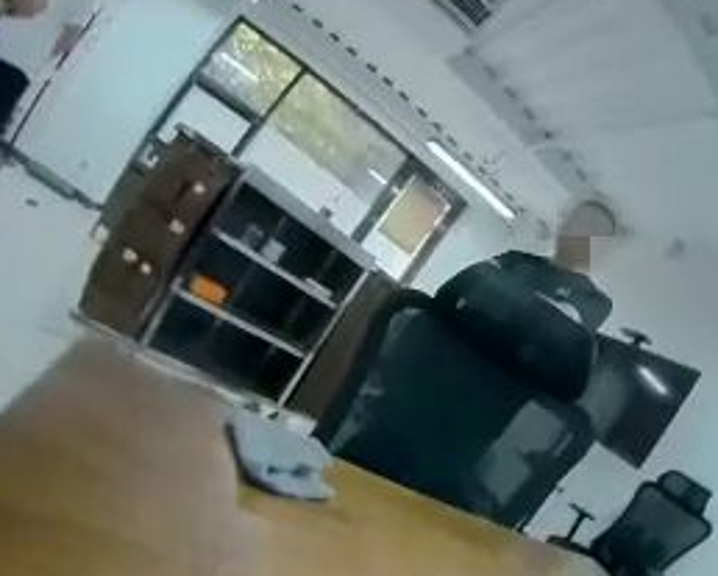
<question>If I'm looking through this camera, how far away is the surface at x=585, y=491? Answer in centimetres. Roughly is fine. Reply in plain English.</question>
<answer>The camera is separated from the surface at x=585, y=491 by 226 centimetres.</answer>
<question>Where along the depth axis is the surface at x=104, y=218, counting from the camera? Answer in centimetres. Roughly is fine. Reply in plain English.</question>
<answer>From the viewpoint of this photo, the surface at x=104, y=218 is 328 centimetres away.</answer>
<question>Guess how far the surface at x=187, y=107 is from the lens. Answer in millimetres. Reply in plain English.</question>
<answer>The surface at x=187, y=107 appears at a camera distance of 4210 millimetres.</answer>
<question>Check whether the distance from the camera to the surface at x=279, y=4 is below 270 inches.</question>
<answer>Yes</answer>
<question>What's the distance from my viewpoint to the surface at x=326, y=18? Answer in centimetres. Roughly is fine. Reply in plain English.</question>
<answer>The distance between the lens and the surface at x=326, y=18 is 383 centimetres.</answer>
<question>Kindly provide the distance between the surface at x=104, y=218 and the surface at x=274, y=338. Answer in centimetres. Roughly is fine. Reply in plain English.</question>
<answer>A string stretched from the surface at x=104, y=218 to the surface at x=274, y=338 would measure 229 centimetres.</answer>
